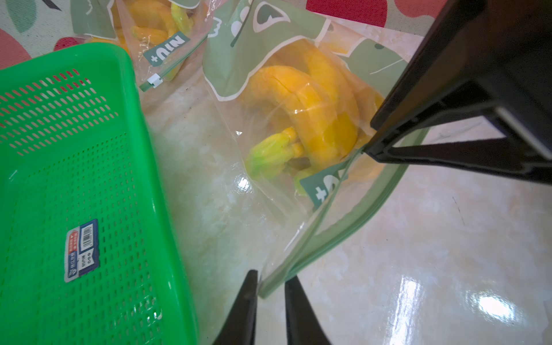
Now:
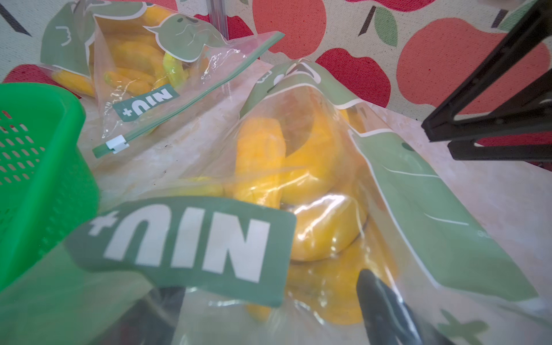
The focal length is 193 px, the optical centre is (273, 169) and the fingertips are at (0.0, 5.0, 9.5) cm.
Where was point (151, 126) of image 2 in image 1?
[175, 65]
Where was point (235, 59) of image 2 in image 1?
out of view
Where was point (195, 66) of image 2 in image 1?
[198, 12]
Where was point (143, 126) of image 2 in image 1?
[168, 66]
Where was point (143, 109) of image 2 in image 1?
[165, 55]
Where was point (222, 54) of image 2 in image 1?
out of view
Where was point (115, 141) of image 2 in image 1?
[153, 78]
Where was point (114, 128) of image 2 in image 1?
[148, 72]
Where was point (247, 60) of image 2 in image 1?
out of view
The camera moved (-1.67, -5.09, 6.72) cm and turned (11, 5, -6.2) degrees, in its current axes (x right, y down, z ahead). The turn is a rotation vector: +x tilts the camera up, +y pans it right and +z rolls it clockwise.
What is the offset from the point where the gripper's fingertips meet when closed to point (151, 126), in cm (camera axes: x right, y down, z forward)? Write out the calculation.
Match in image 1: (175, 65)
Lens distortion: small, but non-square pixels can throw off triangulation
Depth ≈ 18.6 cm
Right of the camera ≈ -11.7 cm
Down from the camera ≈ -3.8 cm
Offset = (right, down, depth) - fingertips = (-11.7, -3.8, 18.6) - (0.0, 5.0, 9.5) = (-11.7, -8.8, 9.1) cm
Is that point where the fingertips would close? no
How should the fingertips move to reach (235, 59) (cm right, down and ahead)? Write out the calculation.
Match in image 1: out of view, so can't triangulate
Depth ≈ 24.5 cm
Right of the camera ≈ -4.8 cm
Down from the camera ≈ -13.0 cm
Offset = (right, down, depth) - fingertips = (-4.8, -13.0, 24.5) - (0.0, 5.0, 9.5) = (-4.8, -18.0, 15.0) cm
Is that point where the fingertips would close? no
